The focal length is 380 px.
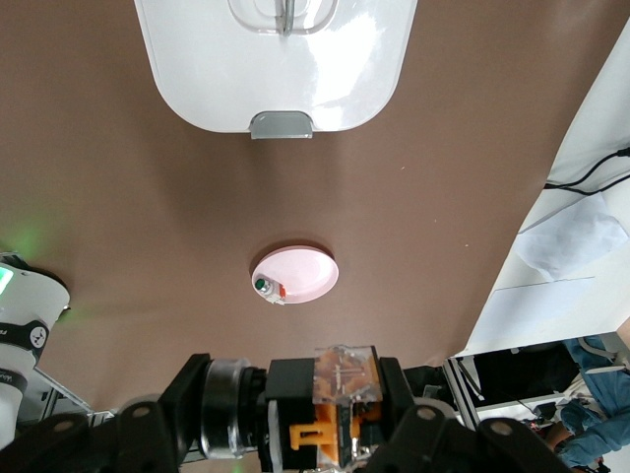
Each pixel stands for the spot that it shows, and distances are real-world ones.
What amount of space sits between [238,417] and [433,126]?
569 mm

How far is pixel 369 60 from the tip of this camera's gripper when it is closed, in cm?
30.8

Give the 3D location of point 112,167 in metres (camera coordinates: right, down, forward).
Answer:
(-0.308, -0.110, 0.568)

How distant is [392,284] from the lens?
0.898m

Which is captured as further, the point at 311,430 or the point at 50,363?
the point at 50,363

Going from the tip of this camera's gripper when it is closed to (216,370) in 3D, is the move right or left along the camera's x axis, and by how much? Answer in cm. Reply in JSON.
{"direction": "left", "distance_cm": 2.7}

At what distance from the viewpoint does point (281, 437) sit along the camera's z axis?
0.125 meters

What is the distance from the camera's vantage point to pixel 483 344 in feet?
4.067

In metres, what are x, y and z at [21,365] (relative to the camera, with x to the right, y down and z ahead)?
(-0.486, 0.203, 0.619)

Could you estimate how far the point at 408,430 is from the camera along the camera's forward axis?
0.104m

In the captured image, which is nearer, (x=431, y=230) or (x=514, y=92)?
(x=514, y=92)

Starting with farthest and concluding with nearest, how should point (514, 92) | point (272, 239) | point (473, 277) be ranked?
1. point (473, 277)
2. point (272, 239)
3. point (514, 92)

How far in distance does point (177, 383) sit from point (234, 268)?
655 millimetres

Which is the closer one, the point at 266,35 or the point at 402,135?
the point at 266,35

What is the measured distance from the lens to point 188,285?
0.793 m

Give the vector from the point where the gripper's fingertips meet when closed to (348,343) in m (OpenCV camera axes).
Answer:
(0.097, 0.228, 0.913)

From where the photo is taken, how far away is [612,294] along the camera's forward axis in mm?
1117

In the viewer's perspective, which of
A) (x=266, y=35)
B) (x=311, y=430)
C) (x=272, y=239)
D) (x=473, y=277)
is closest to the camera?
(x=311, y=430)

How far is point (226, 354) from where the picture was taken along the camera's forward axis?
3.355 feet

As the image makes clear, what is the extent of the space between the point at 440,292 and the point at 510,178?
1.159ft

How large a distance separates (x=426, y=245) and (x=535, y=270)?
1.172 feet

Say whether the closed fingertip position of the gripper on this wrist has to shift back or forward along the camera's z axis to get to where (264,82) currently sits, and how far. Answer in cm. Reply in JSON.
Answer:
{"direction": "forward", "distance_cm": 19.4}

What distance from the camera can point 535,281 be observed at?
0.995 m

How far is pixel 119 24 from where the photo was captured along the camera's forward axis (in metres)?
0.436

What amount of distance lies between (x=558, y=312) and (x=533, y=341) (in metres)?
0.178

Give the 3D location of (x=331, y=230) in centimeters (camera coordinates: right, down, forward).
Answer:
(2.5, -2.0, 73.4)

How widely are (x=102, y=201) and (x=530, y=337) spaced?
4.233ft
